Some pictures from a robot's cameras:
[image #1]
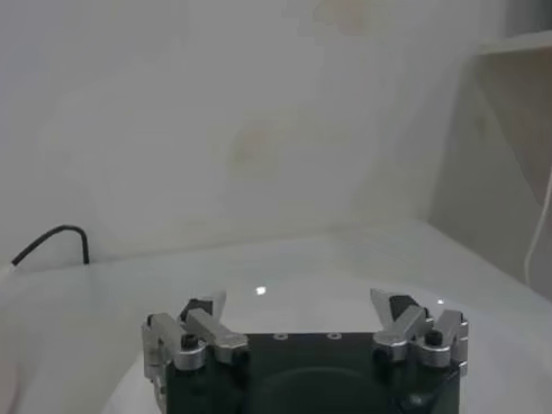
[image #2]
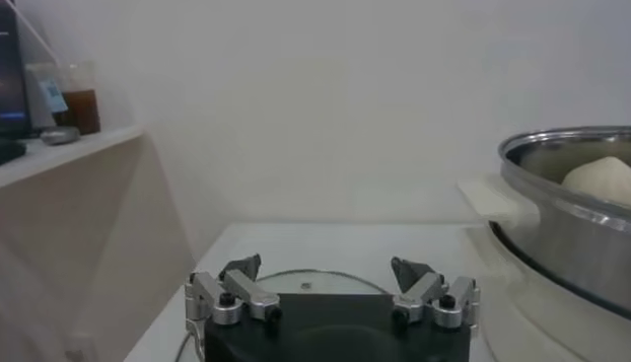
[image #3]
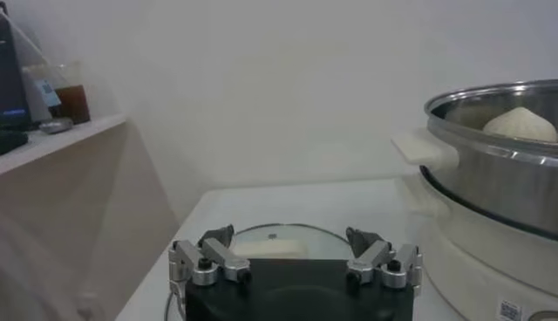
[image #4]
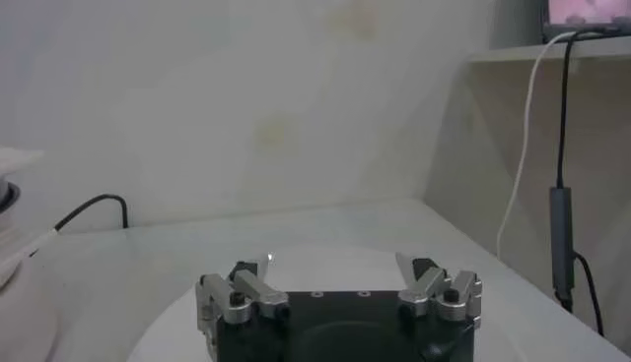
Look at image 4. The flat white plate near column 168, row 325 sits 12 in from the camera.
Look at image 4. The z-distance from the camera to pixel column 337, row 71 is 22 in.
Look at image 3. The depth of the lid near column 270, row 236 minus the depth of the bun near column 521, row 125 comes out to 6 in.
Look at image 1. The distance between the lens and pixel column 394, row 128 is 23 in.
